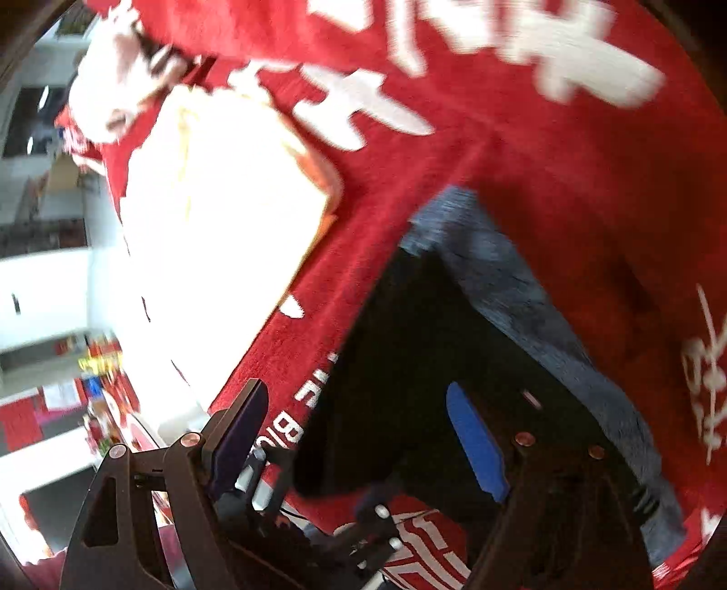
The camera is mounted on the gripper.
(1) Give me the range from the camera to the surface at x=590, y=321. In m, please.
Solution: approx. 0.140 meters
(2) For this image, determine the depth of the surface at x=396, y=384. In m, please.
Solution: approx. 0.169 meters
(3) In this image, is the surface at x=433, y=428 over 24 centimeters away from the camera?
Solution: no
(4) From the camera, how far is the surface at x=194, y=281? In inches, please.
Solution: approx. 11.1 inches
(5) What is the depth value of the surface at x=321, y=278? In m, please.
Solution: approx. 0.217 meters
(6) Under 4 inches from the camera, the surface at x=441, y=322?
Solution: no
